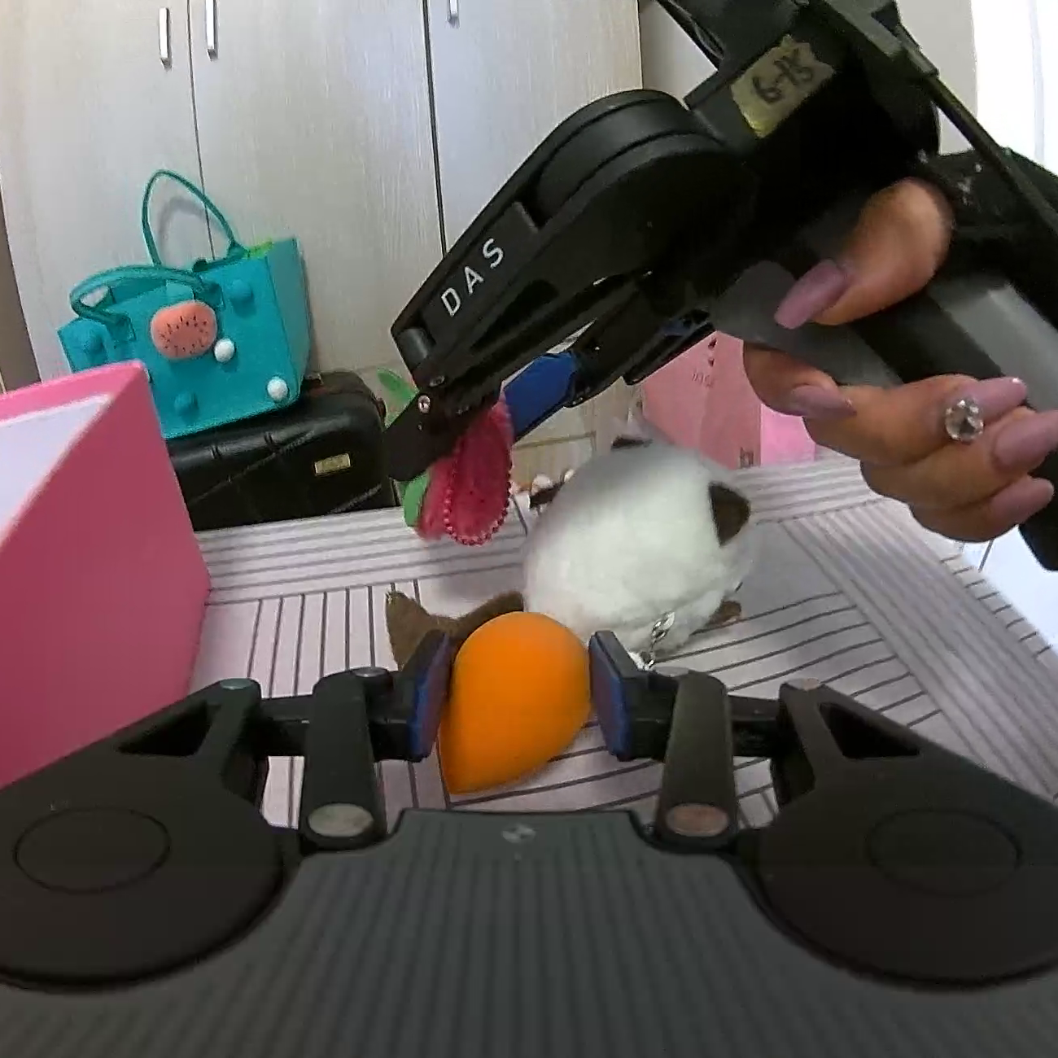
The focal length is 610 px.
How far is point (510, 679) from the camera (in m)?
0.149
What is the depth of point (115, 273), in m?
0.482
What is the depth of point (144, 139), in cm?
64.8
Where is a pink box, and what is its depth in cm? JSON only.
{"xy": [51, 487], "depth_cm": 12.8}
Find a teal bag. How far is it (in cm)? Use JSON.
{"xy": [219, 332], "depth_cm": 66.5}
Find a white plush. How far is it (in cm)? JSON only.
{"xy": [626, 548], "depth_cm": 19.0}
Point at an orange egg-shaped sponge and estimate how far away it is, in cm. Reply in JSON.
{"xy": [517, 699], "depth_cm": 14.7}
